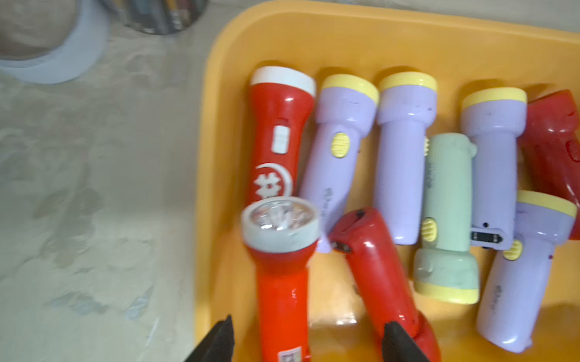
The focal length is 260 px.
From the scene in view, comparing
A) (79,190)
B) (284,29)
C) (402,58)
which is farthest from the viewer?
(79,190)

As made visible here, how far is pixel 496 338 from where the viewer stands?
205 mm

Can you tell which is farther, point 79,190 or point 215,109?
point 79,190

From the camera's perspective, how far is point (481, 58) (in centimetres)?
18.6

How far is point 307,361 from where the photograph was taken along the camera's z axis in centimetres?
18.4

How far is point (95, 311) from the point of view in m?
0.205

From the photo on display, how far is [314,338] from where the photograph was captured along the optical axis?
0.210 metres

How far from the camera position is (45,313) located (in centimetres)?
20.3

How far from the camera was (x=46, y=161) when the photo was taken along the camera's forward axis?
212mm

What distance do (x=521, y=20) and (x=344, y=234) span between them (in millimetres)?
285

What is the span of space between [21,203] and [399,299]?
11.02 inches

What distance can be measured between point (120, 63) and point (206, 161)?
0.456 feet

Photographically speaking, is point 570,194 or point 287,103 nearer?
point 287,103

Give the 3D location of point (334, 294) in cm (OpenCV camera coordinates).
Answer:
(3.8, 9.0, 21.6)

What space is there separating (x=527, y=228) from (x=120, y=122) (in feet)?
1.109

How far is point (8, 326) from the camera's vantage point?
7.92 inches

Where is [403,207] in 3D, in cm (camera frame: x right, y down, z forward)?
(8.6, 1.9, 19.0)

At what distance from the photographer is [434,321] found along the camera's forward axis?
22.0 cm

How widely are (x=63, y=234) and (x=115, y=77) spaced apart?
0.119 meters

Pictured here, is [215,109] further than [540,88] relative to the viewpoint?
No

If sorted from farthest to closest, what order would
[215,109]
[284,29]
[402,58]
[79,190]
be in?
[79,190], [402,58], [284,29], [215,109]

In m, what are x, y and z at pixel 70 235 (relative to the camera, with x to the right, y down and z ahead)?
(-0.163, 0.039, 0.209)

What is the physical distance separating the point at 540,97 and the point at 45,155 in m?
0.404
